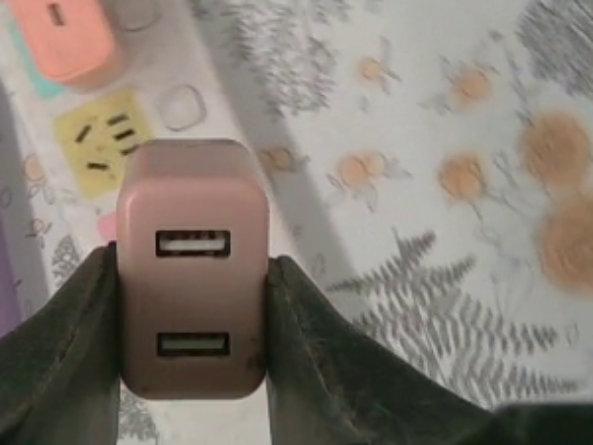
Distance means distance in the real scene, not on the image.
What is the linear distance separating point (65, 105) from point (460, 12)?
0.165 meters

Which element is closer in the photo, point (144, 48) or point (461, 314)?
point (144, 48)

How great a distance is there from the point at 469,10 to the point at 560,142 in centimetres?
6.5

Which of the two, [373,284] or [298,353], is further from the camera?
[373,284]

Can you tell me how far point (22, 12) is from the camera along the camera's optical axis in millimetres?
242

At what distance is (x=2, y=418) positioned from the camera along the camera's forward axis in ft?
0.230

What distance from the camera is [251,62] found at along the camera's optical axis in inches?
12.59

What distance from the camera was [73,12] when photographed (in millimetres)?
244

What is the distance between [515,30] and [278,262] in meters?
0.227

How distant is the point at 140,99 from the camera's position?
0.947ft

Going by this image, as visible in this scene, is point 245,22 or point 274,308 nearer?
point 274,308

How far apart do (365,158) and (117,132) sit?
0.338 feet

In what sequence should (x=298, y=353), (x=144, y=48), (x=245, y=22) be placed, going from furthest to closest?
(x=245, y=22), (x=144, y=48), (x=298, y=353)

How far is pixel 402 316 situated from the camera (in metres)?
0.330

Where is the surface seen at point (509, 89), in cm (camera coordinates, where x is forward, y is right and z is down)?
(32.6, 8.6, -5.5)

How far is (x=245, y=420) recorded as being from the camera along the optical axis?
29.8 centimetres

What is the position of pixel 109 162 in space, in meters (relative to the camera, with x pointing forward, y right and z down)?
(0.289, -0.072, -0.023)

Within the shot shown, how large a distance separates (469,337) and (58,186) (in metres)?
0.178

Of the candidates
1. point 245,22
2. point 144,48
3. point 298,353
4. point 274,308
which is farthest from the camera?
point 245,22

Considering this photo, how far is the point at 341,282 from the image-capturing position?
1.075 ft

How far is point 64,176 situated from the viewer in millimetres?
289

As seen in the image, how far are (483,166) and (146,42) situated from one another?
146mm

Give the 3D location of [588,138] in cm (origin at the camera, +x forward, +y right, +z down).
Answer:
(32.9, 11.8, -3.5)
